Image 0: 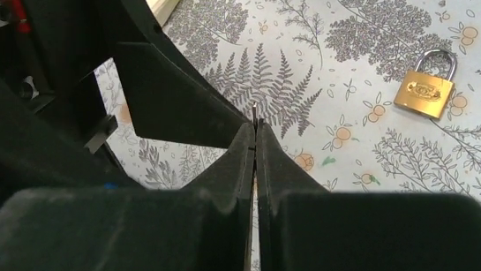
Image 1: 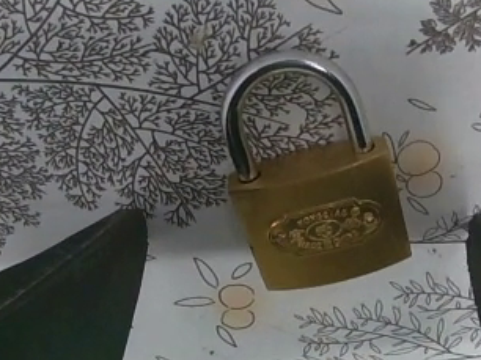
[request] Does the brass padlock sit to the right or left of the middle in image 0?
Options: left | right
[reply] right
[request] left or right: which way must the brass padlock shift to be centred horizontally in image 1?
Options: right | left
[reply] left
